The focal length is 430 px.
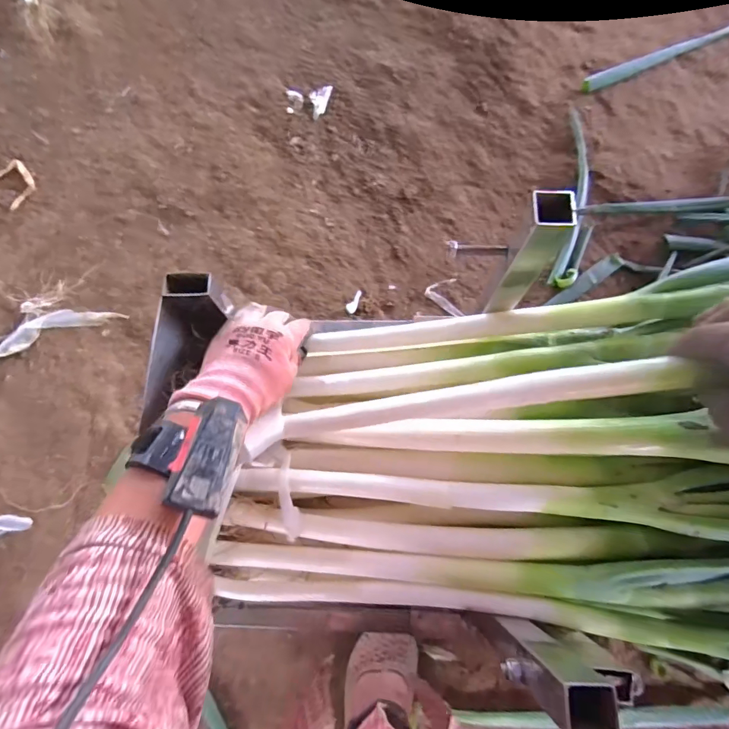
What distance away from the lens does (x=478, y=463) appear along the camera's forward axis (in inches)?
13.71

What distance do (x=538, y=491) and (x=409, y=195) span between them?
0.624 m

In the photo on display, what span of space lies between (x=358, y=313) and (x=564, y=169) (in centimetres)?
45.7

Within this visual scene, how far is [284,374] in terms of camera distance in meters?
0.365

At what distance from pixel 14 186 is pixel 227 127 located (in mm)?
405

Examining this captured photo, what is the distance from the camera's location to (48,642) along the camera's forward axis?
0.196 metres

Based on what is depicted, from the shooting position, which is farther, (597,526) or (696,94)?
(696,94)

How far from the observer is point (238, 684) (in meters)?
0.569

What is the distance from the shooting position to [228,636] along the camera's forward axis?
593 mm

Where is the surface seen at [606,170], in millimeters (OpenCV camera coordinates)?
(437, -347, 827)

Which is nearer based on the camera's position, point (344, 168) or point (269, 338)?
point (269, 338)

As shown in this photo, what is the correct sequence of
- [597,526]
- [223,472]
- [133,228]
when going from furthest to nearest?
[133,228]
[597,526]
[223,472]

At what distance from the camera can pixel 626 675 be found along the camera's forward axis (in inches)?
10.23

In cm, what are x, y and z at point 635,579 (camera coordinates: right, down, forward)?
(19.2, 15.4, 30.3)

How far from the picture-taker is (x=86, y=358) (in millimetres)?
694

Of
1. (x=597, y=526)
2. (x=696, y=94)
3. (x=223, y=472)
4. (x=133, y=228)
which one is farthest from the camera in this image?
(x=696, y=94)

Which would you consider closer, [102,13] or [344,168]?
[344,168]

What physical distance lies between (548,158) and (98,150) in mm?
839

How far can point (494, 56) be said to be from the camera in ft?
2.937

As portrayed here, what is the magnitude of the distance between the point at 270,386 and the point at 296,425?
39mm

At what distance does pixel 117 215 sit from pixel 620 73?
96.9cm

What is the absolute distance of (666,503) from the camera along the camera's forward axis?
1.004 feet

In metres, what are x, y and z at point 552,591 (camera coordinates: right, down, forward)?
(0.141, 0.172, 0.319)
